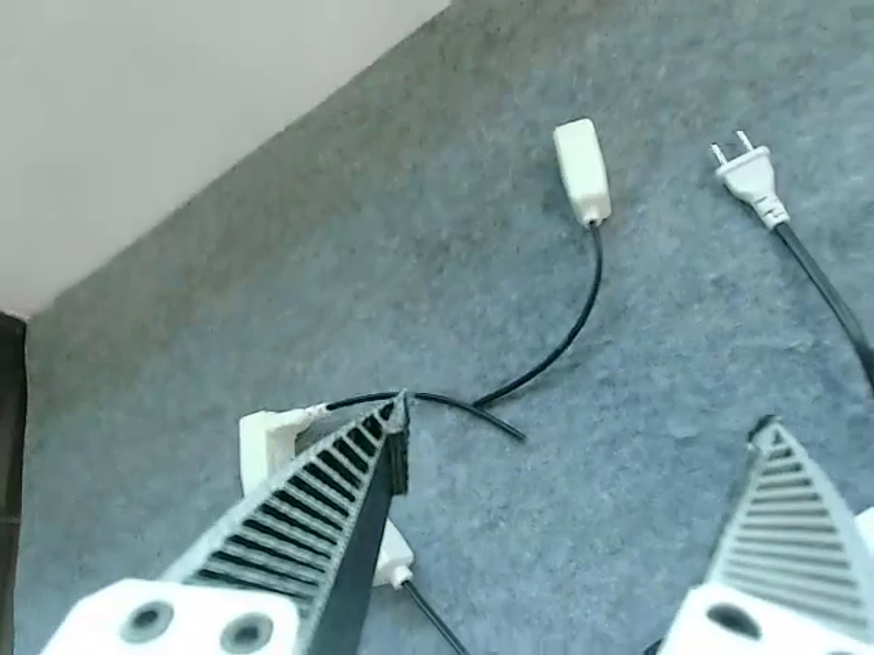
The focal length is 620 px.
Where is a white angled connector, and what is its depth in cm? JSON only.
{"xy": [581, 160], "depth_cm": 31.9}
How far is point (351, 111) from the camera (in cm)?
47.5
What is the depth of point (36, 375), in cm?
57.7
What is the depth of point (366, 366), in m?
0.38
